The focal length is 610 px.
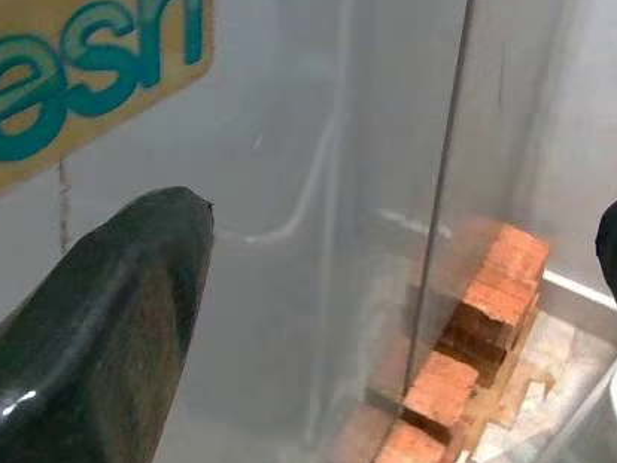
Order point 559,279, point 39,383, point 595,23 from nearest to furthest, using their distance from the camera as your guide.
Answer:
point 39,383, point 595,23, point 559,279

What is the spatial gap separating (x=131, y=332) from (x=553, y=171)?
94.5cm

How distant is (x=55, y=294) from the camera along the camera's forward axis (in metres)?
0.070

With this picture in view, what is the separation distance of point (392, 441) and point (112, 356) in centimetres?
73.6

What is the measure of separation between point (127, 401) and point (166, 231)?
0.021 metres

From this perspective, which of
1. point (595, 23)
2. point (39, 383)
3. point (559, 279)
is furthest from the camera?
point (559, 279)

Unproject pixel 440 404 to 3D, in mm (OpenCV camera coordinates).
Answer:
(166, 217, 766)

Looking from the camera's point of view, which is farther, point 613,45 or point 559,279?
point 559,279

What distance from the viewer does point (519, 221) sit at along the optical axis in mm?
1015

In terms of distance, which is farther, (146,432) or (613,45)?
(613,45)

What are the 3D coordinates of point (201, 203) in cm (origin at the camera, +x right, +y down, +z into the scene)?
(-1.8, -0.5, 10.1)

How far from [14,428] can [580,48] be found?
877mm

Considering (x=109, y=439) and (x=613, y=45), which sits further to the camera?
(x=613, y=45)

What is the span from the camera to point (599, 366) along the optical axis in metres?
1.016

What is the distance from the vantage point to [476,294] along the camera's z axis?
0.888 metres

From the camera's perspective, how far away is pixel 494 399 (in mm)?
970

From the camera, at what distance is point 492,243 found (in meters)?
0.940

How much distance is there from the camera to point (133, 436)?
0.250 ft

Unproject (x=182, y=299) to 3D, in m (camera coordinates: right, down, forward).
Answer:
(-0.018, 0.010, 0.088)

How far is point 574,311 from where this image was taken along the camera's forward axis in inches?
41.36

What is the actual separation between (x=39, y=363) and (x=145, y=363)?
1.7 centimetres

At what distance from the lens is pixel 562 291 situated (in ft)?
3.410
